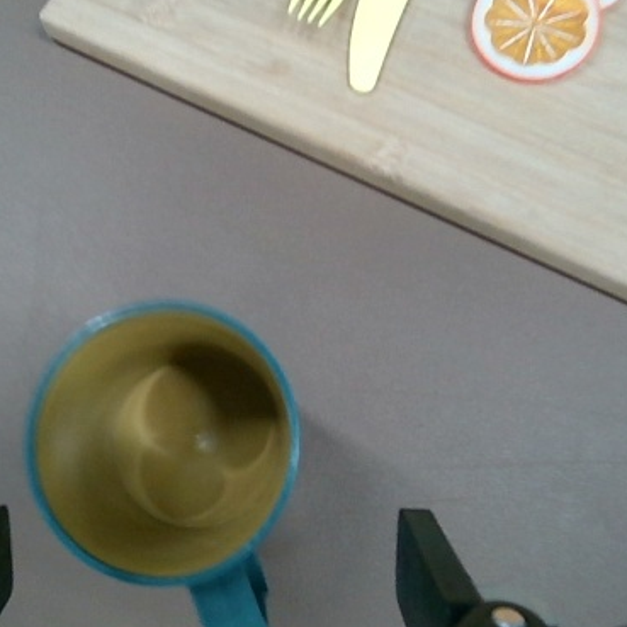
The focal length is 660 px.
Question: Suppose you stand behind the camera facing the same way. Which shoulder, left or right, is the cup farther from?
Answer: right

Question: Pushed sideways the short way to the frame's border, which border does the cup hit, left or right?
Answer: left

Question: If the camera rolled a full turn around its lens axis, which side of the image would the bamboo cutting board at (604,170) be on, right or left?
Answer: right

